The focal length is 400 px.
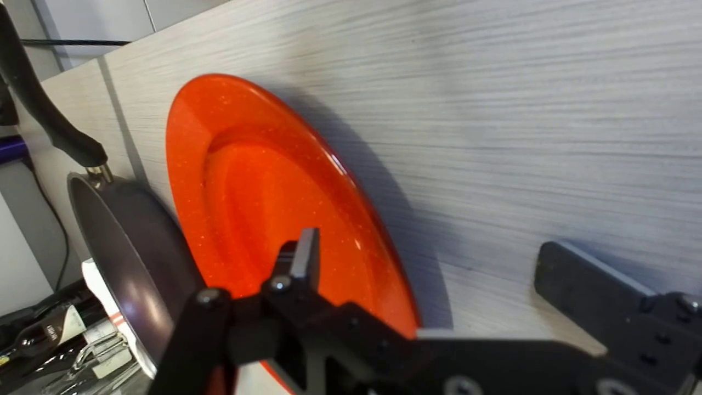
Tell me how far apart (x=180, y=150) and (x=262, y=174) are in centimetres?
8.0

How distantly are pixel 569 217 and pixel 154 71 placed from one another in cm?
32.9

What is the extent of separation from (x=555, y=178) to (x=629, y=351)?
6.6 centimetres

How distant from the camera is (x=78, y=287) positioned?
1.166 metres

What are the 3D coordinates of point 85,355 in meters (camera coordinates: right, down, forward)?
(-0.666, 0.396, 1.014)

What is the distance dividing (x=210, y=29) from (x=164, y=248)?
0.803 feet

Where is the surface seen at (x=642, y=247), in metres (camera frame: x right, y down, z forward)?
(0.092, 0.015, 0.127)

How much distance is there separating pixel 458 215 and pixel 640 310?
7.6 centimetres

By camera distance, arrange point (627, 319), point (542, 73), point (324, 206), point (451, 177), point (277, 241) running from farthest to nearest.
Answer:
point (277, 241) > point (324, 206) > point (451, 177) > point (542, 73) > point (627, 319)

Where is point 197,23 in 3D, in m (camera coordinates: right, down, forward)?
(-0.098, -0.112, 0.259)

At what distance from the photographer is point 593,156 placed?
126mm

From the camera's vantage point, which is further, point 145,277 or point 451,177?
point 145,277

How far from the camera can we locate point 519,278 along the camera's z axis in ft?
0.537

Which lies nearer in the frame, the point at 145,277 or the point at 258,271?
the point at 258,271

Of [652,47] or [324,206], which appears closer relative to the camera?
[652,47]

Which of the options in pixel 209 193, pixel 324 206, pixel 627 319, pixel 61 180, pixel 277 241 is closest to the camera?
pixel 627 319

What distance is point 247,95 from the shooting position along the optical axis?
0.210 meters

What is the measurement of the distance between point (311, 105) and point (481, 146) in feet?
0.315

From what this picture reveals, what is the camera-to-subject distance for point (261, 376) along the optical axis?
17.97 inches

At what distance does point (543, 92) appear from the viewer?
128 mm

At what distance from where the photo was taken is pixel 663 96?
10.8 centimetres

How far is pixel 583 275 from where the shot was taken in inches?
5.08

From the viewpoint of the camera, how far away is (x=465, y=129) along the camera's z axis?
15.3 centimetres
